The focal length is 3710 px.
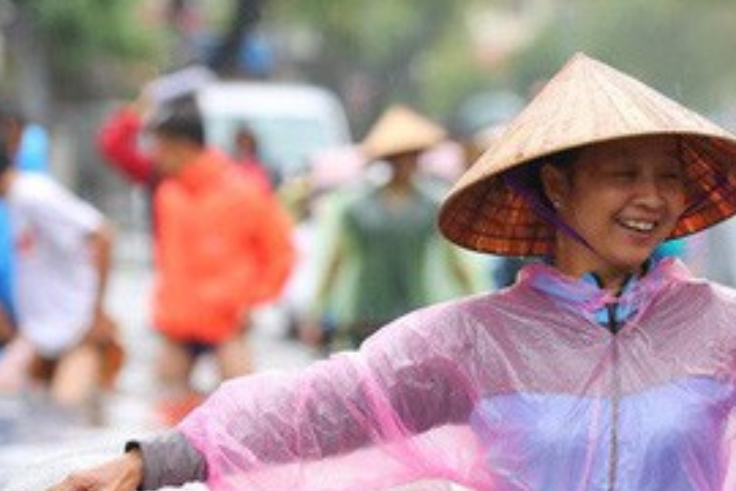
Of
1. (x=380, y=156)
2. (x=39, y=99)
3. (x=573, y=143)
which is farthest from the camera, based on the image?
(x=39, y=99)

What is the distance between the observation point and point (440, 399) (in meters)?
5.92

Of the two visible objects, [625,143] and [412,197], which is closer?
[625,143]

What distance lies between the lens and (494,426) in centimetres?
589

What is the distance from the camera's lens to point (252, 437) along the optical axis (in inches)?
231

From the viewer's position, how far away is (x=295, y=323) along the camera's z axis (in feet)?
75.9

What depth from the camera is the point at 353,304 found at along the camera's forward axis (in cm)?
1604

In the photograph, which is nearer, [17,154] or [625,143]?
[625,143]

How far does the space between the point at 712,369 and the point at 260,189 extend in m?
10.3

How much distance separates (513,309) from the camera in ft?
19.4

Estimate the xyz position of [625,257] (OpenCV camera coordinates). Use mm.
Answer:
(405, 19, 5824)

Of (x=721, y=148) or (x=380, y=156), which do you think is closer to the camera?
(x=721, y=148)

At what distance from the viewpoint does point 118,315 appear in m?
25.9

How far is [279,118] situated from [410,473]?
2466 centimetres

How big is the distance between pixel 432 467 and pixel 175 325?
10.0 m

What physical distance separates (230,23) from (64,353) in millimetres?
44083

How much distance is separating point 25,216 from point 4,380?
792mm

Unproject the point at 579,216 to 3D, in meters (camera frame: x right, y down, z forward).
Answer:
(0.34, -0.05, 5.91)

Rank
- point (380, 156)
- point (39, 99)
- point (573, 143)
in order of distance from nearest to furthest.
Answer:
point (573, 143) → point (380, 156) → point (39, 99)

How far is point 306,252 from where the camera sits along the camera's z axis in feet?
75.0

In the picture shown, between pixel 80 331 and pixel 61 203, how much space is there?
0.58 metres

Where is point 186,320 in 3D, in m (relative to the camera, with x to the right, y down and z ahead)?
(-0.78, 0.32, 15.89)

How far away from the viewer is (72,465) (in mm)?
6093
